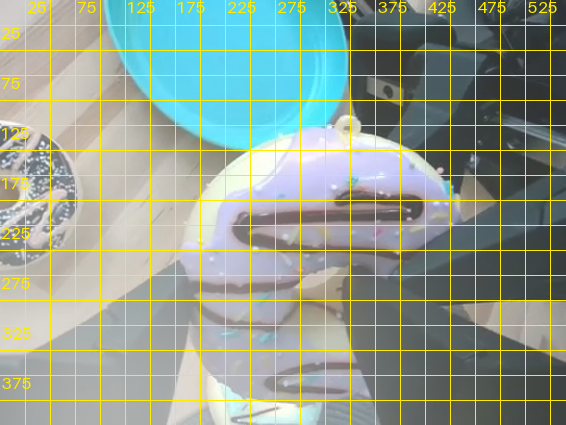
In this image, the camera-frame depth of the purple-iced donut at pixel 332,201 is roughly three inches.
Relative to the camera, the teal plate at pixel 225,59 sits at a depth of twelve inches.
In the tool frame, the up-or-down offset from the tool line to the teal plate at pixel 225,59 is three inches up.
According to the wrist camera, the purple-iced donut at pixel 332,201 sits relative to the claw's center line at one inch up.
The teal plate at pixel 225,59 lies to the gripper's left.
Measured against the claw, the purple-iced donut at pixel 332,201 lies right.
